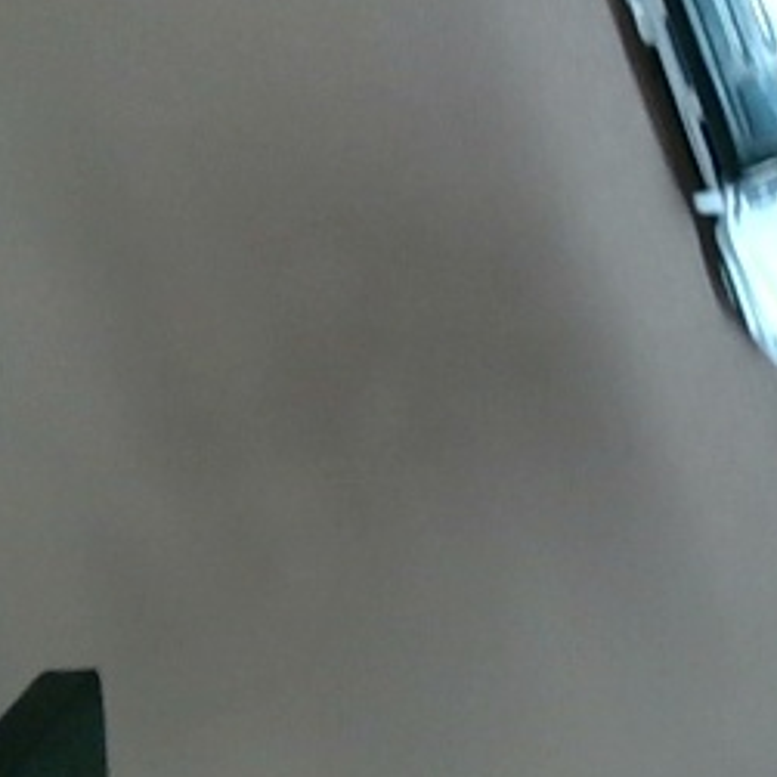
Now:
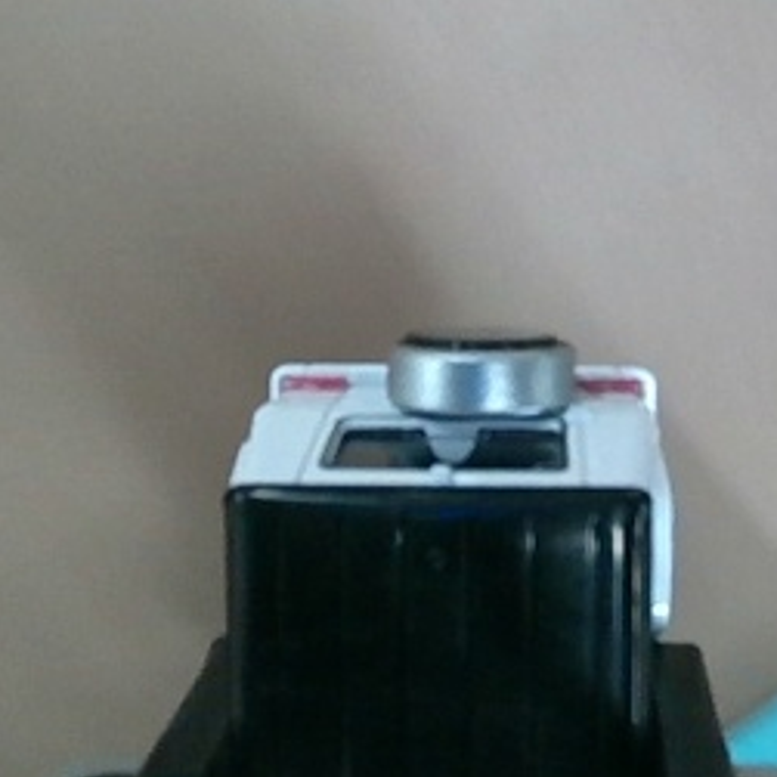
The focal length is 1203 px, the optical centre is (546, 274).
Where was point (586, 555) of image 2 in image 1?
moved
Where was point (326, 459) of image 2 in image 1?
moved
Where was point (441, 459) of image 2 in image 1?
moved
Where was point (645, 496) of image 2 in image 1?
moved
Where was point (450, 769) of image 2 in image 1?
moved
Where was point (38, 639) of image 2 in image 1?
out of view
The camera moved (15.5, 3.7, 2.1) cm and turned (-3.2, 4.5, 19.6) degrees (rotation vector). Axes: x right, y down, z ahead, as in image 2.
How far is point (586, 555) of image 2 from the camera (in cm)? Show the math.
Same point in image 1: it moved, so can't triangulate
Depth ≈ 12.4 cm
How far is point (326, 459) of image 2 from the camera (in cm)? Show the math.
Same point in image 1: it moved, so can't triangulate
Depth ≈ 13.0 cm
